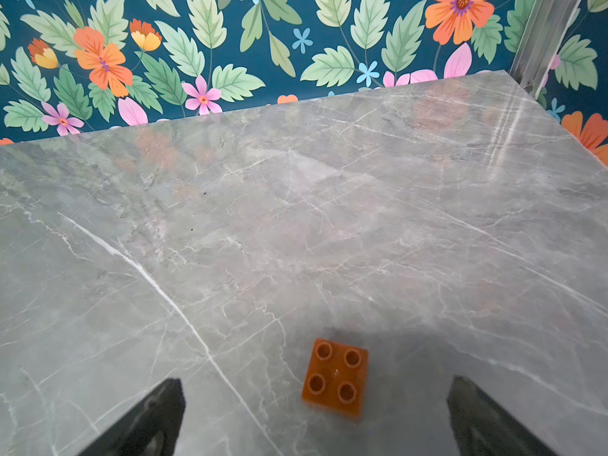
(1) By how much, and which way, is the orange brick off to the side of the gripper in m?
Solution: Right: 0.013 m.
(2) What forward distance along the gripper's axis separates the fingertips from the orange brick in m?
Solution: 0.036 m.
